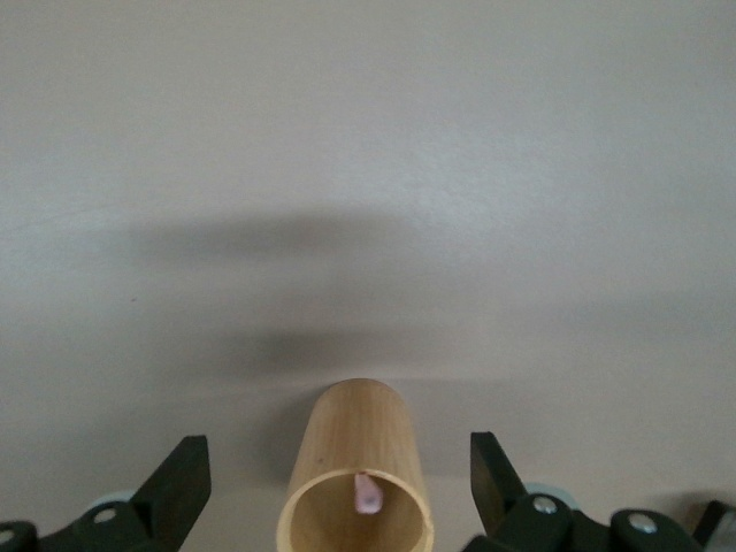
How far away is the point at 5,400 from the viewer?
1.150ft

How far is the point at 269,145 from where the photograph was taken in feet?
1.06

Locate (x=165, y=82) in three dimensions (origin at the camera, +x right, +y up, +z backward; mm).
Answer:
(-147, 140, -316)

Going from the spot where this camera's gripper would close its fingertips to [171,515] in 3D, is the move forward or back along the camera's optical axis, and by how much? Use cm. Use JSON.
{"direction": "back", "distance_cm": 4.3}

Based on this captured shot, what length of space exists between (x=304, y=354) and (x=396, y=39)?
0.24 metres

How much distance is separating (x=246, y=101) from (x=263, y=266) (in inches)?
4.70

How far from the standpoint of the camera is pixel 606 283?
1.101 feet

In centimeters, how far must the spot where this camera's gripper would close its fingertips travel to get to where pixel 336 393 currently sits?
16.6

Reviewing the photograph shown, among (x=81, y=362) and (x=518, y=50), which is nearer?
(x=518, y=50)

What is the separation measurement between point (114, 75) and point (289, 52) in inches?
4.98

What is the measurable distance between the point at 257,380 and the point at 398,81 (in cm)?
24.8

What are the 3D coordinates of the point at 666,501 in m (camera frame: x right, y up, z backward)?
(0.242, -0.184, -0.361)

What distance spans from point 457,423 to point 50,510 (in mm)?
341

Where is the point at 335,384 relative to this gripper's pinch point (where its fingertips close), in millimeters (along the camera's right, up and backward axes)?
(-17, -24, -183)

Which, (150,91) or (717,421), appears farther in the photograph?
(717,421)

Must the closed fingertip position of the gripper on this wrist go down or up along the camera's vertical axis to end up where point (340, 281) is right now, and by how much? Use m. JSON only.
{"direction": "up", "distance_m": 0.057}

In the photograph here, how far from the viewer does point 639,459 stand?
1.167ft

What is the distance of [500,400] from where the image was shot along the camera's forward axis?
0.35 meters

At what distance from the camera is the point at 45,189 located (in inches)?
12.86

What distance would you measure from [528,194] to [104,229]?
317 millimetres

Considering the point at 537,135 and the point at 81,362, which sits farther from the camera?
the point at 81,362

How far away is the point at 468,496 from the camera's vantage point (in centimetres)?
36.1

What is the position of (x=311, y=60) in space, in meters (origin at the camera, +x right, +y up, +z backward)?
(-0.042, 0.154, -0.313)

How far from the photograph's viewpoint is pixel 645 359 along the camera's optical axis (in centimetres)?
34.4

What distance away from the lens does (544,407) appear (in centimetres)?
35.0
